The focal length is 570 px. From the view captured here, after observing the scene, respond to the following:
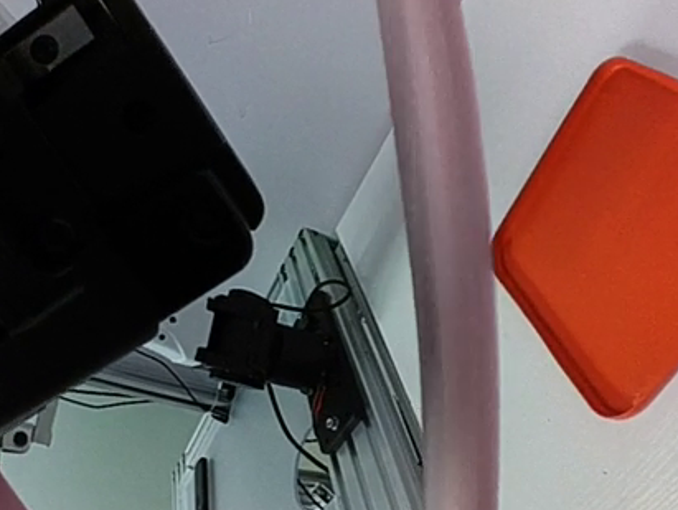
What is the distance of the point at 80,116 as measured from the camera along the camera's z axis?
3.73 inches

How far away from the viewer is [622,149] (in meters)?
0.341

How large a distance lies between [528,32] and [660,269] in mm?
270

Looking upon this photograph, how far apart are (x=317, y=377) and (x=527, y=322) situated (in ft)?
0.831

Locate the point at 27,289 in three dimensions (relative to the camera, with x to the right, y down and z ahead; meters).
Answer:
(-0.048, 0.005, 0.079)

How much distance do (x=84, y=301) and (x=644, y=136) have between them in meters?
0.351

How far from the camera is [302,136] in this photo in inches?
26.08

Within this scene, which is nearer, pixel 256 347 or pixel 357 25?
pixel 256 347

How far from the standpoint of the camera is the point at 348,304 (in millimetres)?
608

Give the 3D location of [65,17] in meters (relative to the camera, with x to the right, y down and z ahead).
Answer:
(-0.051, -0.046, 0.093)

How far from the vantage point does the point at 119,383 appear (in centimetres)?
76.6

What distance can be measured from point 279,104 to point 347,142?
0.317 ft

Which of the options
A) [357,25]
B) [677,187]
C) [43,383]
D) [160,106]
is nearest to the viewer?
[43,383]

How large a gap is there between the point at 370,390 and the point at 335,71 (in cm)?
35.5

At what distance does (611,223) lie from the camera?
1.101 ft

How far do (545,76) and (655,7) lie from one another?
11.6 centimetres

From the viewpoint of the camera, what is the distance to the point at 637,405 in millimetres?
278

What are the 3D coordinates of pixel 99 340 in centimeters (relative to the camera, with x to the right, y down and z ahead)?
(-3.6, 1.3, 8.0)

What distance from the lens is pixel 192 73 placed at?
59.2 centimetres

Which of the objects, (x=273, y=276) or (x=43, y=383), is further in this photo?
(x=273, y=276)

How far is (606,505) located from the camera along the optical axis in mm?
276

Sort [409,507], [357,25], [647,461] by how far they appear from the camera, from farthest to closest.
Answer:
[357,25] → [409,507] → [647,461]

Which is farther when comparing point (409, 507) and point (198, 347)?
point (198, 347)
